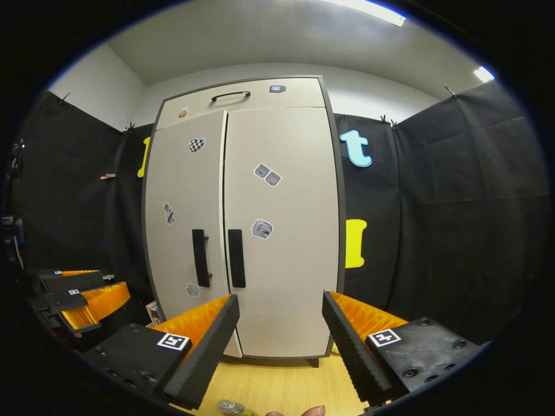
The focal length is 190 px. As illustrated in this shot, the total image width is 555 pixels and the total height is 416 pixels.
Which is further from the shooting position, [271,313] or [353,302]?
[271,313]

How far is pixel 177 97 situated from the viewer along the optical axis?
0.479 meters

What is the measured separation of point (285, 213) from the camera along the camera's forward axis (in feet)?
1.228

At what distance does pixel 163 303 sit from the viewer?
386 mm

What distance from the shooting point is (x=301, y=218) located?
374mm

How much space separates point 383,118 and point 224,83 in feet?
4.021

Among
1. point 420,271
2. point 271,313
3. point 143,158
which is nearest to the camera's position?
point 271,313

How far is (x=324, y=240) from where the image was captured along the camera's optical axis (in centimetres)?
37.2

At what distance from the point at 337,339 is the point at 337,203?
327mm

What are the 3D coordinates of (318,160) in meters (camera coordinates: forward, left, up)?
(0.386, -0.089, 0.117)

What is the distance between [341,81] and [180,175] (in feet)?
6.874

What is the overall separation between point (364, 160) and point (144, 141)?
1497 millimetres

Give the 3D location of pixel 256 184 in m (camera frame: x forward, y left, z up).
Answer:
(0.378, 0.042, 0.056)

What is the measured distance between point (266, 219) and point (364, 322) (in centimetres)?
30.5

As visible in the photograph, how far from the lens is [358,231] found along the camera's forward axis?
0.986 m

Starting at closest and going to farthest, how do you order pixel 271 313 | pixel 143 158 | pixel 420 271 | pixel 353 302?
pixel 353 302 → pixel 271 313 → pixel 420 271 → pixel 143 158

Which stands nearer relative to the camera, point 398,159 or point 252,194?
point 252,194

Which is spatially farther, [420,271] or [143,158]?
[143,158]

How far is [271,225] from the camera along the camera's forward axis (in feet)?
1.220

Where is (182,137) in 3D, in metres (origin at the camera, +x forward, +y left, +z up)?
(0.399, 0.242, 0.208)

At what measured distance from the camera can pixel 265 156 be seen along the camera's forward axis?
1.258ft

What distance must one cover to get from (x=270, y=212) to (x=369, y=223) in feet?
2.727

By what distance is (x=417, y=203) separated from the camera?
2.805 feet
